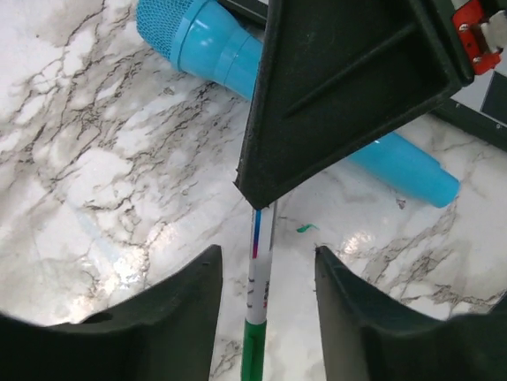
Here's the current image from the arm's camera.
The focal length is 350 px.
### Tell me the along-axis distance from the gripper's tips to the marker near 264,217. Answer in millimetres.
~6 millimetres.

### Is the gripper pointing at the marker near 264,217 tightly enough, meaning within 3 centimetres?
Yep.

